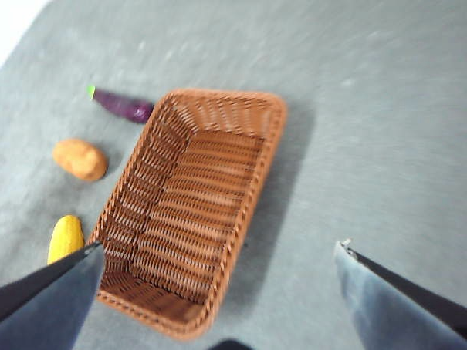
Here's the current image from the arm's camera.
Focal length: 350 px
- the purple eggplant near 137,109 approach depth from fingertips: 42 cm
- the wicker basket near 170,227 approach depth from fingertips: 28 cm
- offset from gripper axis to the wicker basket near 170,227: 7 cm left, 14 cm down
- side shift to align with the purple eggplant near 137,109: 14 cm left
